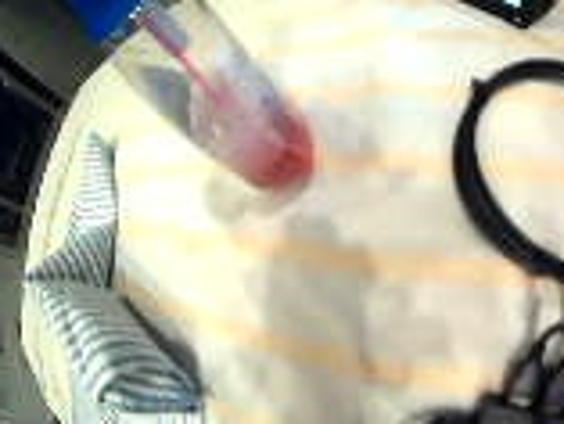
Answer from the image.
the depth at the surface at (x=292, y=296)? Reply in plain English.
=> In this image, the depth of the surface at (x=292, y=296) is roughly 18 centimetres.
Which is nearer to the camera, would you say: the surface at (x=454, y=264) or the surface at (x=224, y=382)? Reply in plain English.
=> Of the surface at (x=454, y=264) and the surface at (x=224, y=382), nearest the camera position is the surface at (x=454, y=264).
How far into the scene is the surface at (x=393, y=300), counting from the camera? Reply in plain English.
=> The depth of the surface at (x=393, y=300) is 14 centimetres.
How far back from the surface at (x=152, y=91) is the surface at (x=264, y=411) along the optical axis? Reply in plain English.
=> The front-to-back separation from the surface at (x=152, y=91) back to the surface at (x=264, y=411) is 5 centimetres.
